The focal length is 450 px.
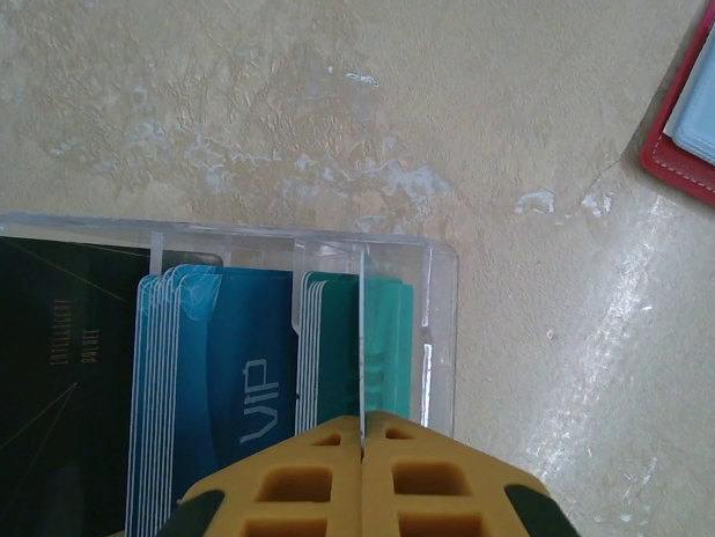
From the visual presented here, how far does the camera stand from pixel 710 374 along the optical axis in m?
0.16

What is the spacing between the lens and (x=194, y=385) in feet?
0.34

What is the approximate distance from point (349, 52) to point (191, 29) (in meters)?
0.06

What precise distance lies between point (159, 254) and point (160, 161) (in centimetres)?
7.2

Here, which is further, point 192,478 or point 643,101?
point 643,101

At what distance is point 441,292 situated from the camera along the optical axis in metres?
0.16

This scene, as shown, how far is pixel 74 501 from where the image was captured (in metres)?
0.10

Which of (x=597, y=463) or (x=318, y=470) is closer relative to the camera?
(x=318, y=470)

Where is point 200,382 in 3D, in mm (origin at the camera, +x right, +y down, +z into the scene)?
(-36, 26, 103)

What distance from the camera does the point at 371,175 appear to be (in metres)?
0.16

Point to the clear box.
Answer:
[442, 288]

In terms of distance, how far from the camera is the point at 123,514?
108 mm

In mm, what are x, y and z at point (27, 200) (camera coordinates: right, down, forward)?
(-120, -25, 162)

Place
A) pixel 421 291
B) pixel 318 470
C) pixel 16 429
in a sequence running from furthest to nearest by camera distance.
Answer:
1. pixel 421 291
2. pixel 16 429
3. pixel 318 470

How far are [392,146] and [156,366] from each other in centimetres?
10.9

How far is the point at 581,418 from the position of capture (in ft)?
0.53

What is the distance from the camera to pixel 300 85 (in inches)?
6.49
